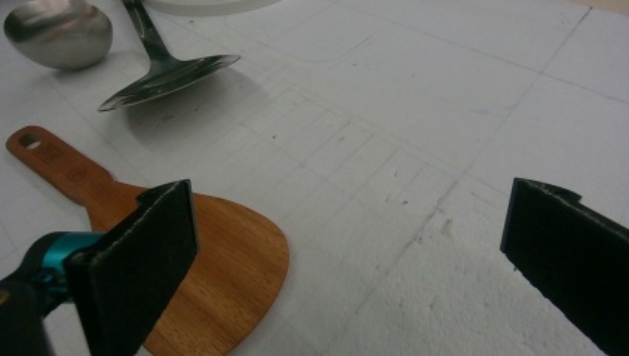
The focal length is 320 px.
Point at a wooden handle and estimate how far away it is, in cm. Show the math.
Position in the image: (58, 162)
Opposite edges: (47, 180), (71, 148)
Span in pixels = sqrt((71 - 47)^2 + (180 - 148)^2) = 40 px
Actual span ≈ 2.4 cm
Distance = focal length * actual span / span in pixels = 320 * 2.4 / 40 = 19.2 cm
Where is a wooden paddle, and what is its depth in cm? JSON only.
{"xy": [227, 291], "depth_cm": 14.2}
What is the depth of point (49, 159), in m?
0.200
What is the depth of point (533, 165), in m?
0.186
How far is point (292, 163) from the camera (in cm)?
19.8
